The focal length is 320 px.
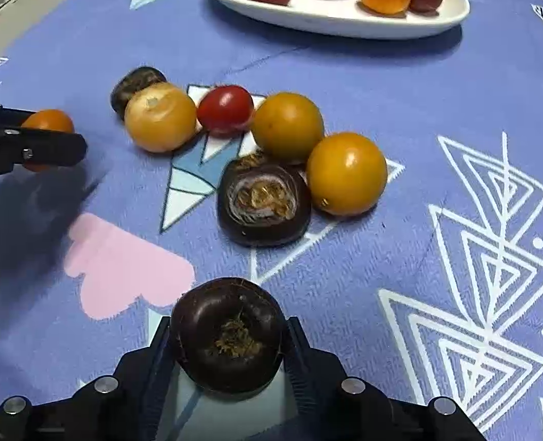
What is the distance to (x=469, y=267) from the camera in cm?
13.1

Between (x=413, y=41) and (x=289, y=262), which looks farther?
(x=413, y=41)

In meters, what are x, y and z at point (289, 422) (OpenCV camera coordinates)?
(0.010, 0.079, 0.107)

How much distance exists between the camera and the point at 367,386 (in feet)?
0.245

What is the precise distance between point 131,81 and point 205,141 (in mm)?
72

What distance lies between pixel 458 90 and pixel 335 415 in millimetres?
218

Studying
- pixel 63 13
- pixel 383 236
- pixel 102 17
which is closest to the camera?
pixel 383 236

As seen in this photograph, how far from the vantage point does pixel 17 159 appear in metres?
0.105

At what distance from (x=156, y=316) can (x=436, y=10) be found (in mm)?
336

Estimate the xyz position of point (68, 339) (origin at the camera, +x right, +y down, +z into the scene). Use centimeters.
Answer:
(-10.1, 5.9, 12.7)

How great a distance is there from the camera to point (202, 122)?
0.553 feet

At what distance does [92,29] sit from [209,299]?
1.191 feet

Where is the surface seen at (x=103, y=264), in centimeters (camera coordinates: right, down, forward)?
(-8.6, 2.2, 14.6)

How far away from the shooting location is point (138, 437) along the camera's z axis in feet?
0.183

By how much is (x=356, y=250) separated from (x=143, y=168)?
0.125 metres

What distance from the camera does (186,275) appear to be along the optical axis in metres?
0.141

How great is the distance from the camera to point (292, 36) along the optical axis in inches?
8.64

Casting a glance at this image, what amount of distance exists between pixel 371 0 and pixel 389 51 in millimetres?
52

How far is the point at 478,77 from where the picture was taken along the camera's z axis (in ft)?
0.628

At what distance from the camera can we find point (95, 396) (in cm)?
6.2

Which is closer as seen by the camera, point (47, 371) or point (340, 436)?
point (340, 436)

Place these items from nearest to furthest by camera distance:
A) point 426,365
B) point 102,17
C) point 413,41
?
point 426,365
point 413,41
point 102,17
